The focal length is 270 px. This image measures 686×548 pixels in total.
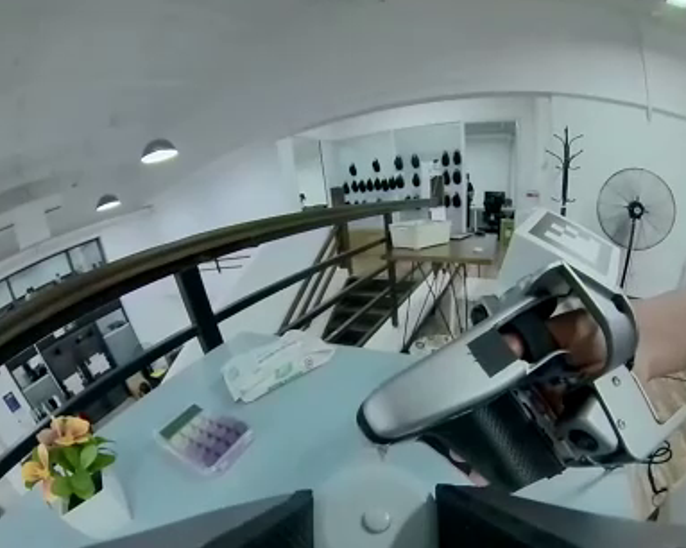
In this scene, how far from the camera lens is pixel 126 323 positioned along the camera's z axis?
195.38 inches

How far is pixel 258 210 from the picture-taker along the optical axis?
4.56 m

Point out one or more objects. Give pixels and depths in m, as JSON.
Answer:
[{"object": "small round white tape measure", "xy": [369, 538], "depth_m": 0.063}]

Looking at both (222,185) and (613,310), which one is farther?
(222,185)

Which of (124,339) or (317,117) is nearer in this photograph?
(317,117)

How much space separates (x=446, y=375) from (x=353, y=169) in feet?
17.39

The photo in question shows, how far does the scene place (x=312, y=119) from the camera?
369.6 centimetres

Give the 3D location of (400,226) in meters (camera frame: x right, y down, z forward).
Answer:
(0.341, -0.295, 1.663)

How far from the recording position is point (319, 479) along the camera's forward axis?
0.24 metres

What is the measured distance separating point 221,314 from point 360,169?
4.71 meters

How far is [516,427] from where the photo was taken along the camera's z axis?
0.12m

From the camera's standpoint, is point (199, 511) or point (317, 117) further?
point (317, 117)

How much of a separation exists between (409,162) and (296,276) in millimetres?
4183

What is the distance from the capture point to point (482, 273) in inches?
76.50

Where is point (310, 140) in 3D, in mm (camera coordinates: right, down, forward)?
(-580, -2374, 4843)

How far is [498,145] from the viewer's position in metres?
4.34

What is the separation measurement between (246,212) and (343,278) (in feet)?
6.93

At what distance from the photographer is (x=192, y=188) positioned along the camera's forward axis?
4.91m
